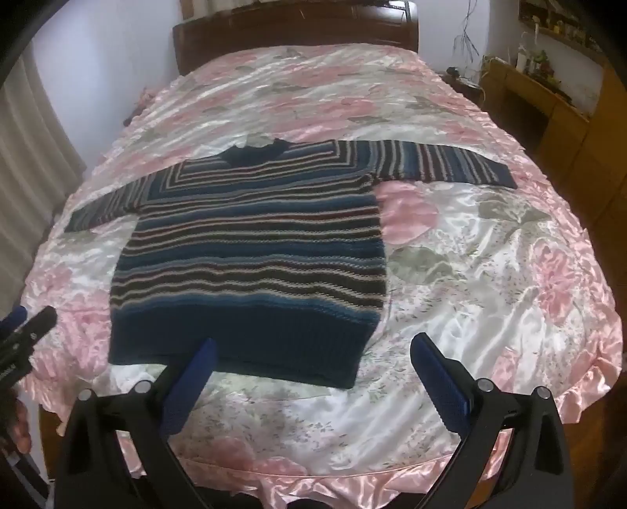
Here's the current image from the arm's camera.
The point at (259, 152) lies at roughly 0.56 m from the camera.
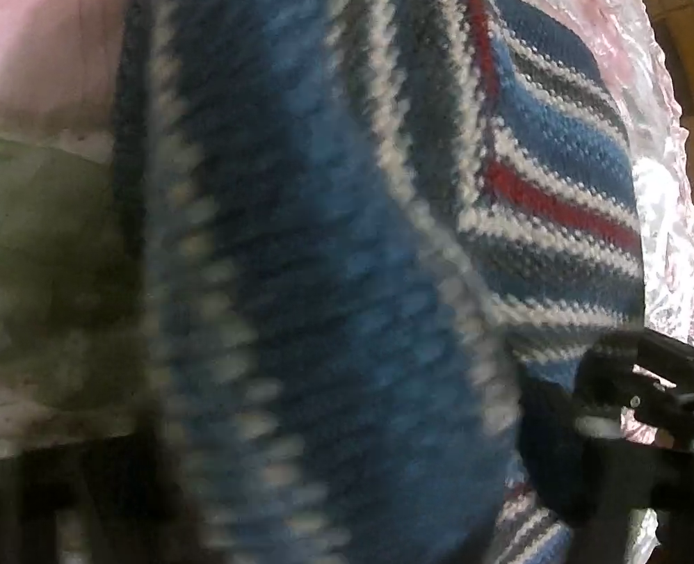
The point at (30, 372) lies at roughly 0.07 m from the camera.
